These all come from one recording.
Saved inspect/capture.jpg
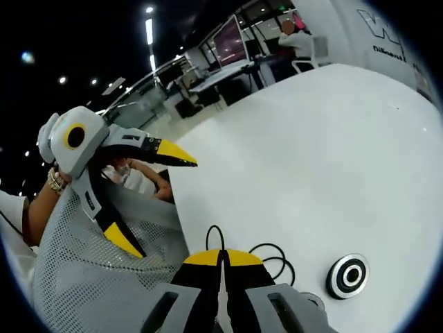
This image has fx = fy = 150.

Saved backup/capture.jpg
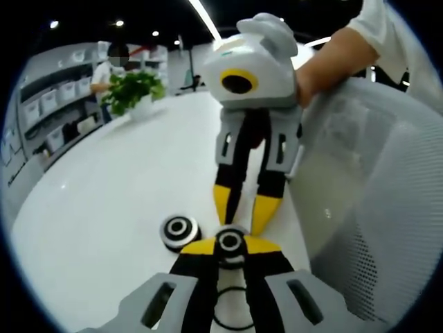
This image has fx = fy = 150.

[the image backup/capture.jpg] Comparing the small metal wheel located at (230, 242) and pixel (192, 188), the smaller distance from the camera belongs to the small metal wheel located at (230, 242).
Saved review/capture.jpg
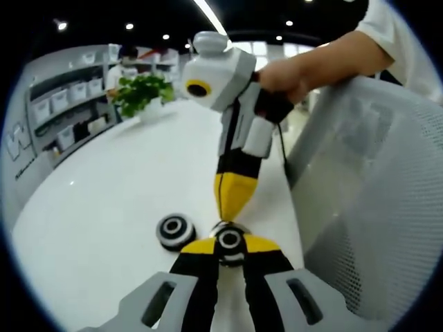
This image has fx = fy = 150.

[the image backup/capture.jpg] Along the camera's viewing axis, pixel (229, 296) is 9 cm out.
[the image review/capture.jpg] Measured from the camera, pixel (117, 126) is 93 cm away.
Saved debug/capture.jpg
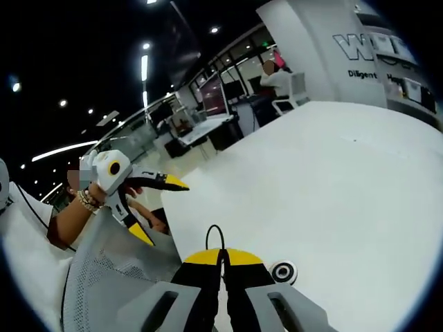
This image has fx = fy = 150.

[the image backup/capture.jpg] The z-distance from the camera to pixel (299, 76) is 16 cm.
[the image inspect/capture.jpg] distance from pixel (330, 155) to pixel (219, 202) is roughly 18 cm
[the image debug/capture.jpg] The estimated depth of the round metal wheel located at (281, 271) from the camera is 16 cm.
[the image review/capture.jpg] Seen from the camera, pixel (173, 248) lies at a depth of 13 cm.
